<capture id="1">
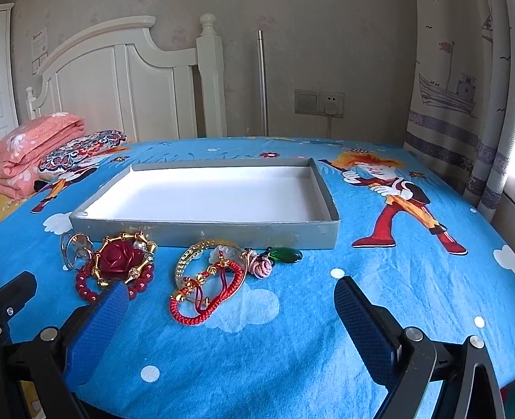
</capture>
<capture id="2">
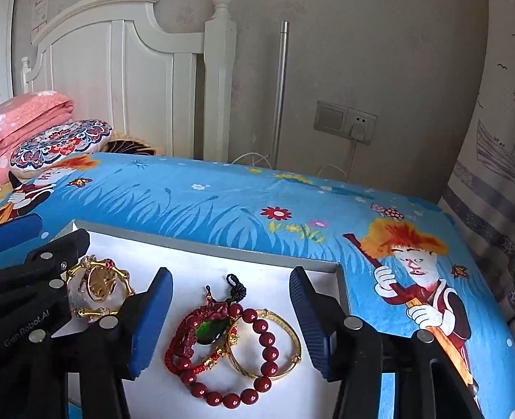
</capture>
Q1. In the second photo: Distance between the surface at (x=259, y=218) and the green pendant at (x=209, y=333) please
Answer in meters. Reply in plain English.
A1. About 0.183 meters apart.

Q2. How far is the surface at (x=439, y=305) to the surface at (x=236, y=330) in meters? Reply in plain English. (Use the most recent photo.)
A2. About 0.236 meters, straight-line.

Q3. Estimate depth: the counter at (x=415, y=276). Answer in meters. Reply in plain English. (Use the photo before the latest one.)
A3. 0.201 meters.

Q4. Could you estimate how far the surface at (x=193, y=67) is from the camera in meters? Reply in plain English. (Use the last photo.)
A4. Roughly 0.695 meters.

